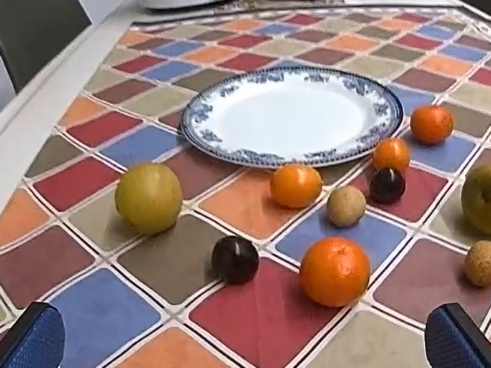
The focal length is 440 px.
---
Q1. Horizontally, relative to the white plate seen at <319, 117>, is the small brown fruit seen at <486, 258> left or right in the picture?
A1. Right

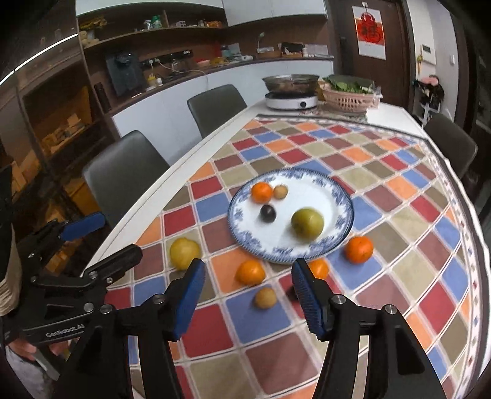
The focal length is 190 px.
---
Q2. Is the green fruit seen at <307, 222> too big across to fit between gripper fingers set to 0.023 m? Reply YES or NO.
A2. YES

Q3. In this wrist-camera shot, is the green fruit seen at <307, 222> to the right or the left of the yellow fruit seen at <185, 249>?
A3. Right

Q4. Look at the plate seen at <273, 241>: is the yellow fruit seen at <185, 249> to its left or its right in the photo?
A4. Left

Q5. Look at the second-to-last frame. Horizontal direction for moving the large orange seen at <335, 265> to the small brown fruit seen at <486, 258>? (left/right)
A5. Right

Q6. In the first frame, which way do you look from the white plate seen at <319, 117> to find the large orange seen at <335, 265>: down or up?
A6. Down

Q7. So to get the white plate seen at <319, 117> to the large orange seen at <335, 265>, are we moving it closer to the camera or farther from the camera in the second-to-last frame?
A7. Closer

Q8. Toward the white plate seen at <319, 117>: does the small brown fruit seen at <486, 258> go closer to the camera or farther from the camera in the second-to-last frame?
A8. Farther

